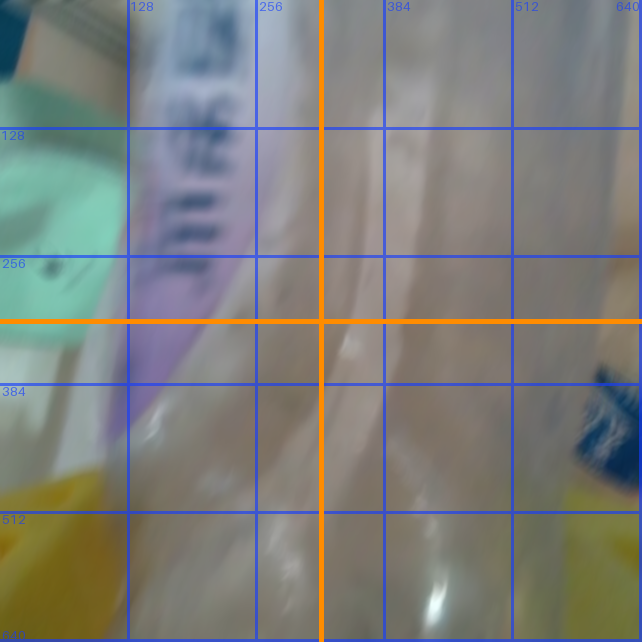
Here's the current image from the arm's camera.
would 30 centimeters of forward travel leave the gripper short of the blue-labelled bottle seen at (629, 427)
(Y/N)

N.

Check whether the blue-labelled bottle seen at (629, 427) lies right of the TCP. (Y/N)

Y.

